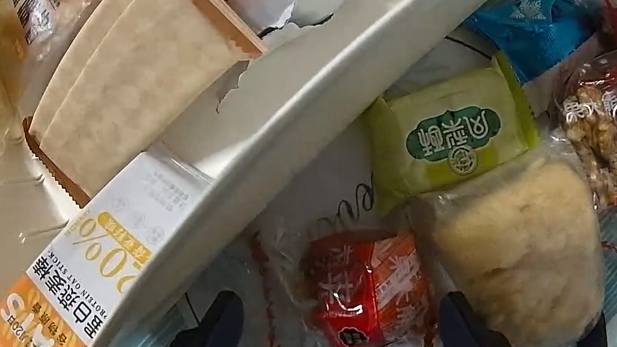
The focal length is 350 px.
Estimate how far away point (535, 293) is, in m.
0.10
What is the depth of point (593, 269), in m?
0.10
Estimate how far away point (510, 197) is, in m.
0.10
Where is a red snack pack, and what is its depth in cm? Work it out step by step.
Location: (368, 286)
Edges: (315, 299), (425, 277)
Span in the image = sqrt((425 - 315)^2 + (299 - 277)^2) = 112 px
True span: about 3.9 cm
Depth = focal length * true span / span in the image = 350 * 3.9 / 112 = 12.2 cm
